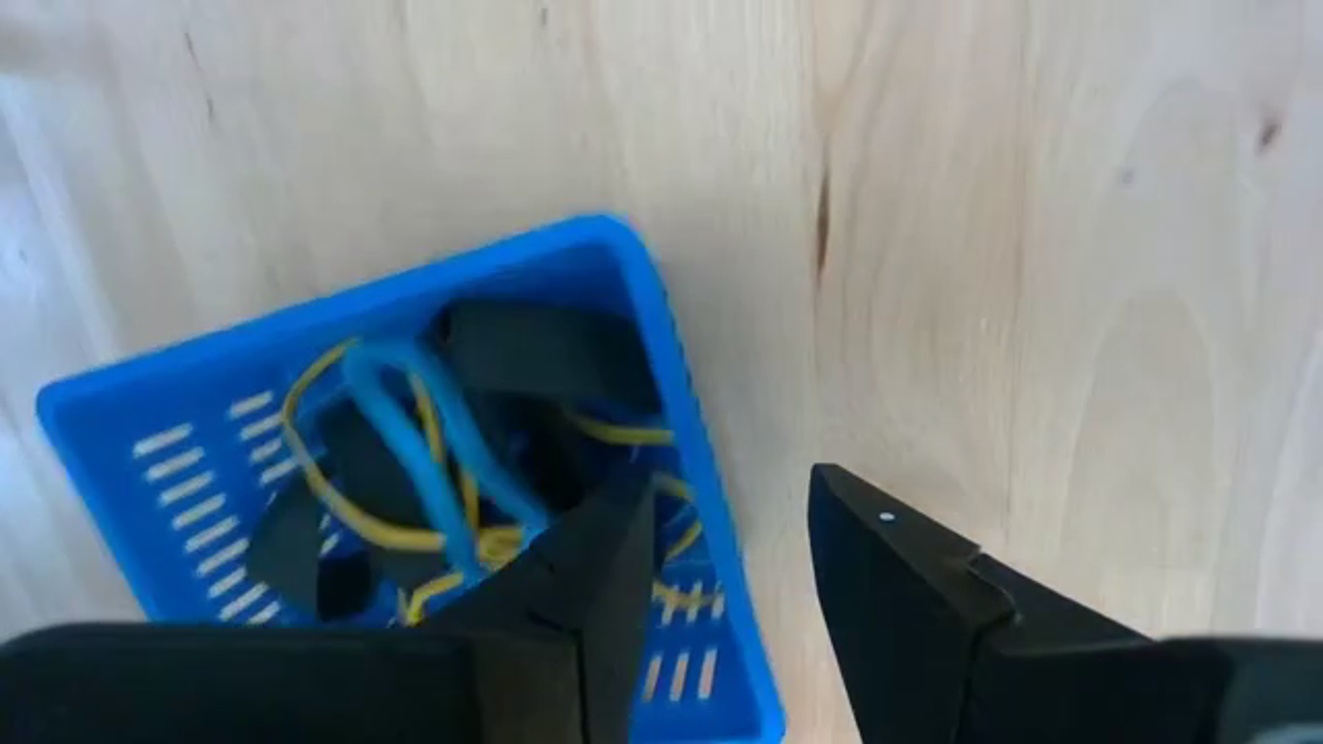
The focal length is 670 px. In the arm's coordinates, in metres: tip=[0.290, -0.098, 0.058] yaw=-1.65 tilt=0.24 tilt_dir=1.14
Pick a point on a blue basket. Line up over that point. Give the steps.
Blue basket: pixel (395, 497)
Going straight down, the gripper lands at: (766, 385)
Offset right in the picture: about -0.085 m
Offset up in the picture: about -0.023 m
Picture right, in the arm's axes = (cos(yaw), sin(yaw)) = (cos(-1.65), sin(-1.65)) = (-0.079, -0.997)
Picture up, in the arm's axes = (-sin(yaw), cos(yaw)) = (0.997, -0.079)
Move = offset right * picture right + offset up * picture up = -0.085 * (-0.079, -0.997) + (-0.023) * (0.997, -0.079) = (-0.016, 0.087) m
Goal = tip + move = (0.290, -0.098) + (-0.016, 0.087) = (0.274, -0.011) m
Distance to move = sqrt((-0.016)^2 + 0.087^2) = 0.088 m
Already lined up (within 0.02 m)? 0.088 >= 0.02, so no
